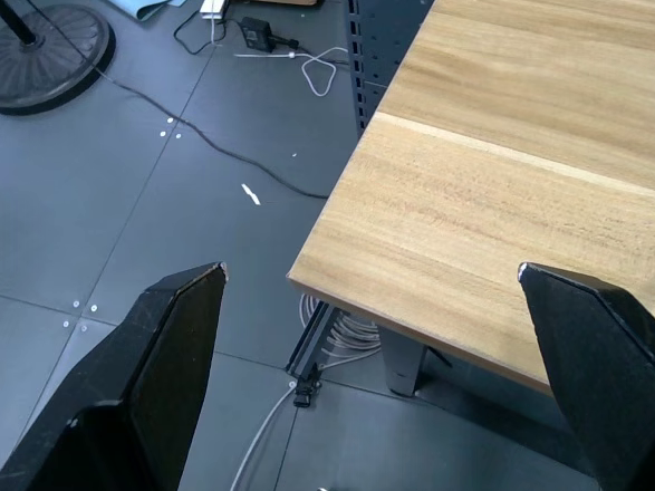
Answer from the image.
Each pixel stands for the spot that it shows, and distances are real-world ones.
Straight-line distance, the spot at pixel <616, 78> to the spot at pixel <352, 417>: seven hundred six millimetres.
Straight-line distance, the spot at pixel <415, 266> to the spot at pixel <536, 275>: one hundred three millimetres.
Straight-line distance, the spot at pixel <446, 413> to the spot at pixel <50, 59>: one thousand two hundred eighty-six millimetres.
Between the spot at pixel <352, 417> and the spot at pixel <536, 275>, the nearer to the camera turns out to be the spot at pixel <536, 275>.
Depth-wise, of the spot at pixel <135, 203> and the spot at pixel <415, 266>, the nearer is the spot at pixel <415, 266>.
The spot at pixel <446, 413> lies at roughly seven hundred eighty-one millimetres from the camera.
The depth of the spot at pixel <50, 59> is one thousand one hundred sixty-seven millimetres.
